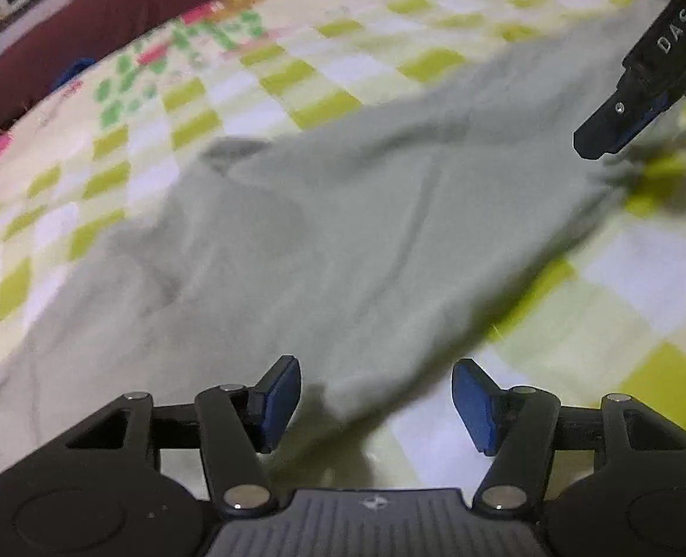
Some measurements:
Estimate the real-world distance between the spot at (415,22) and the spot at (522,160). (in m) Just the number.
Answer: 0.342
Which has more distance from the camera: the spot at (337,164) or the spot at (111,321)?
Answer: spot at (337,164)
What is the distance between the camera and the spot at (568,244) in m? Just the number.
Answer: 0.190
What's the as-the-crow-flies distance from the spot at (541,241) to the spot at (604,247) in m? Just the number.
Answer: 0.034
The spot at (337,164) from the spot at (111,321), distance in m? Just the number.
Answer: 0.164
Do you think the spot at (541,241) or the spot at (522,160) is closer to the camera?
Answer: spot at (541,241)
